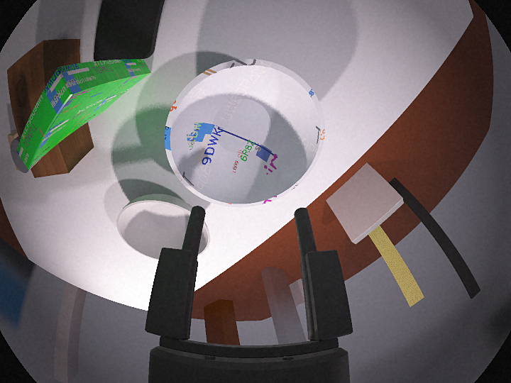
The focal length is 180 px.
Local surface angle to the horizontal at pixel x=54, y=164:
0°
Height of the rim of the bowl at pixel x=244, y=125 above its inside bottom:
0.048 m
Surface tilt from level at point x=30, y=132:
0°
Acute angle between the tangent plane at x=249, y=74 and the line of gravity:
36°
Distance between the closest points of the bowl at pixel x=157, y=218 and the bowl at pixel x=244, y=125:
0.032 m
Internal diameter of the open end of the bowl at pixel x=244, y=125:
0.134 m
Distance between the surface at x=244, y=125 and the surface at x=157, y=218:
0.188 m
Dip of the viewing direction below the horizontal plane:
49°
